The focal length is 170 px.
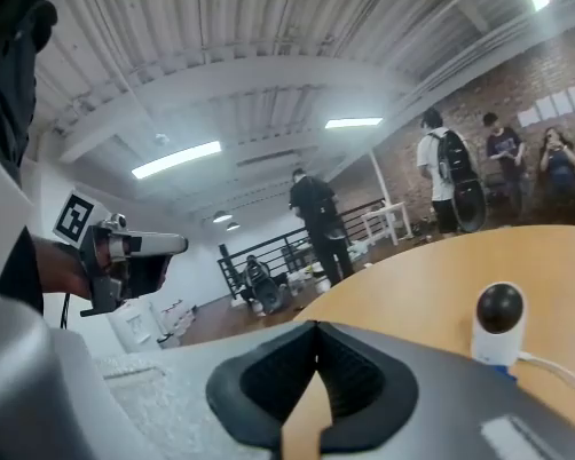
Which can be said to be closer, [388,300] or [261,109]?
[388,300]

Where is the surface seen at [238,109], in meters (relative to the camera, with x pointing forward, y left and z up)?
(2.272, 0.752, 1.742)

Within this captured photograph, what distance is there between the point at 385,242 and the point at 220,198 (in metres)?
4.307

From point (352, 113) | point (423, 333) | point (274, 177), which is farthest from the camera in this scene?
point (274, 177)

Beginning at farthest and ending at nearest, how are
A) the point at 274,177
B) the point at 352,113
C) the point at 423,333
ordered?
the point at 274,177
the point at 352,113
the point at 423,333

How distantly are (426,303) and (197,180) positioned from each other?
4.362 m

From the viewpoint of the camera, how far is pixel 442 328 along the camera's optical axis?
0.204 m

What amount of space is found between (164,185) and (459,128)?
5713 mm

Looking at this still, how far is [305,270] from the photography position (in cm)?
335.7

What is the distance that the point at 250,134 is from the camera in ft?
9.914

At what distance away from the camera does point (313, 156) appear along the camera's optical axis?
4164 mm

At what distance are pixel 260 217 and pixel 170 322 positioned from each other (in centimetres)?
330.7

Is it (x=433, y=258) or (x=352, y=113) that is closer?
(x=433, y=258)

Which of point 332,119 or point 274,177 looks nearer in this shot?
point 332,119

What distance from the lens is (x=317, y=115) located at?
297.1 centimetres

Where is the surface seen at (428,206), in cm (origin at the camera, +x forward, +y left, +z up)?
(291.9, -293.7, 53.5)

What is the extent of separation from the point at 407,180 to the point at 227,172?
160.06 inches

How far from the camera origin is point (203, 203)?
4.518 m

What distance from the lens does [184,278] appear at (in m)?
3.674

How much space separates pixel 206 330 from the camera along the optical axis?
2.435m

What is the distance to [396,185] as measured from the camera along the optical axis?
3596 millimetres

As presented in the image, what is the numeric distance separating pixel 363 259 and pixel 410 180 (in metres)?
2.103

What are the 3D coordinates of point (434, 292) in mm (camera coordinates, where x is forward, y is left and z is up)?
(304, -339, -146)
